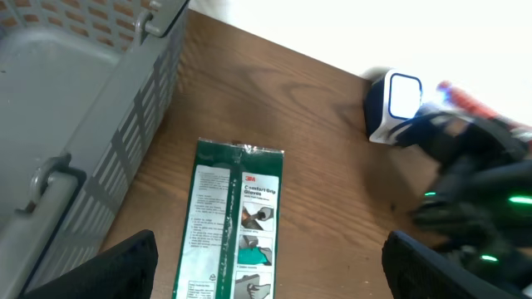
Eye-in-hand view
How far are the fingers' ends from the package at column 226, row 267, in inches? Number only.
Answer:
12.5
